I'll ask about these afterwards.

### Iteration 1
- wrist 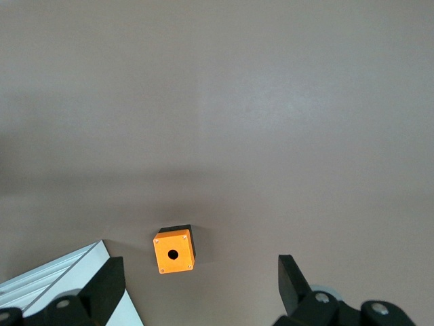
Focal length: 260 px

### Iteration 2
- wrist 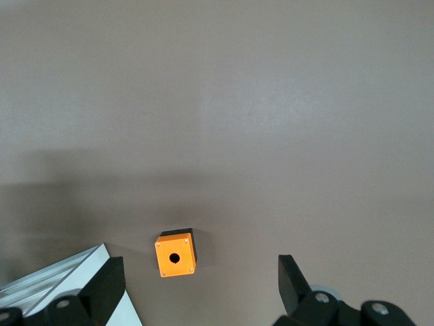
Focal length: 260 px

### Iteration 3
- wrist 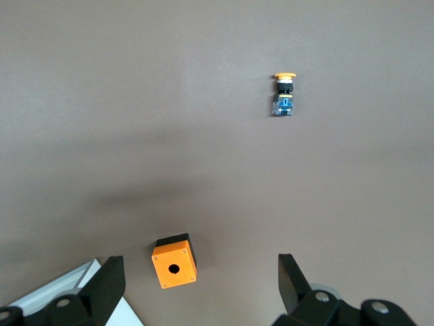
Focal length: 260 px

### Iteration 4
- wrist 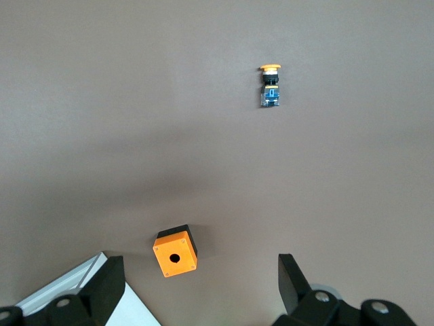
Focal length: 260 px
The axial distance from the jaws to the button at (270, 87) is 35.9 cm.
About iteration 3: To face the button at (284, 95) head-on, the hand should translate 13.5 cm right and 14.8 cm up.
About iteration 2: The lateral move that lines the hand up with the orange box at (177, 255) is 7.4 cm left.
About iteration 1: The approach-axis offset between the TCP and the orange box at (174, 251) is 38.0 cm.
